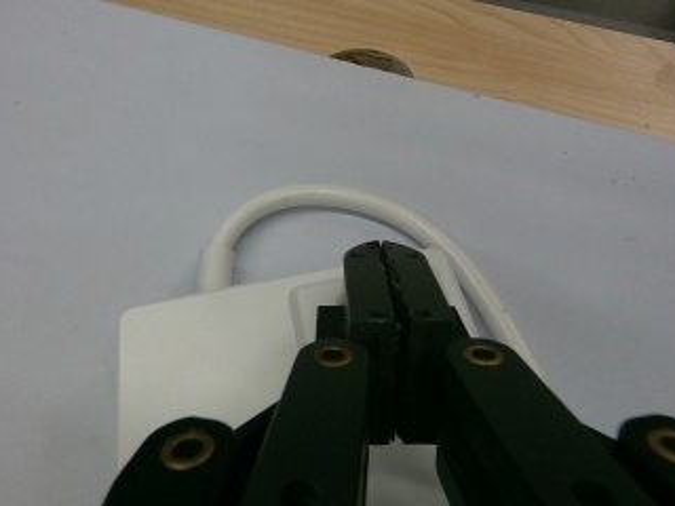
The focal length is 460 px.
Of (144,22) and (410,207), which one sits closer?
(410,207)

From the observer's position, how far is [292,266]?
14.6cm

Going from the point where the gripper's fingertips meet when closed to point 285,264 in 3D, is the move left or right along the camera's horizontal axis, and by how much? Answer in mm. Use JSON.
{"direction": "left", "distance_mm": 26}

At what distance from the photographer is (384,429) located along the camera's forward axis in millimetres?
78

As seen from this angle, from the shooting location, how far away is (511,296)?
0.142m

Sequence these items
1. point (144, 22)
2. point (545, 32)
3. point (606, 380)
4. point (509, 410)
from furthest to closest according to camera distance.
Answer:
point (545, 32), point (144, 22), point (606, 380), point (509, 410)

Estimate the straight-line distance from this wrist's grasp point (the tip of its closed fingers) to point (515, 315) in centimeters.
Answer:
5.3

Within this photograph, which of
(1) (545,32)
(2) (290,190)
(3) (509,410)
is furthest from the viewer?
(1) (545,32)

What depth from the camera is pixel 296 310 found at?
4.34 inches

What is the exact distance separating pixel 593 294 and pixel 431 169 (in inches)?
2.66

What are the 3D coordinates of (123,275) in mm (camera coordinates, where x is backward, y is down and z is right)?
(-144, 7, -67)

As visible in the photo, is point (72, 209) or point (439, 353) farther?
point (72, 209)

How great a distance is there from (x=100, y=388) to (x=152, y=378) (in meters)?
0.034

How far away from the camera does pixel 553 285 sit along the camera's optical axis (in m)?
0.144

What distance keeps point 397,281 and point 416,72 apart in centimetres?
16.6

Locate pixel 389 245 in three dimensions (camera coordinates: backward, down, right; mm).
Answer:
(-110, -2, 12)

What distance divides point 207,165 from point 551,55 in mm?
182

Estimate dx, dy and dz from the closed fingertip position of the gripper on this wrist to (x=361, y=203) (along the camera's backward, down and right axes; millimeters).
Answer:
(-41, -23, -1)

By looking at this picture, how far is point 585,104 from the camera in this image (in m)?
0.213

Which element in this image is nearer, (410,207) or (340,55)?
(410,207)

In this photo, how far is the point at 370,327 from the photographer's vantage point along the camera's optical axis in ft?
0.255

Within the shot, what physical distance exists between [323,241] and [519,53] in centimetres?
16.0

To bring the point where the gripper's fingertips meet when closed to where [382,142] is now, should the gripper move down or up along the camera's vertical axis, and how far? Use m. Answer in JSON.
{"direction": "up", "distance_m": 0.048}

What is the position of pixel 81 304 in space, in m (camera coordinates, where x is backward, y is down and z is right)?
(-0.139, 0.016, -0.078)

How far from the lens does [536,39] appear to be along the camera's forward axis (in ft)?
0.782

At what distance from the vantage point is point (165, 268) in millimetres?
145

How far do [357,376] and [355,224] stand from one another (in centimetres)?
9.1
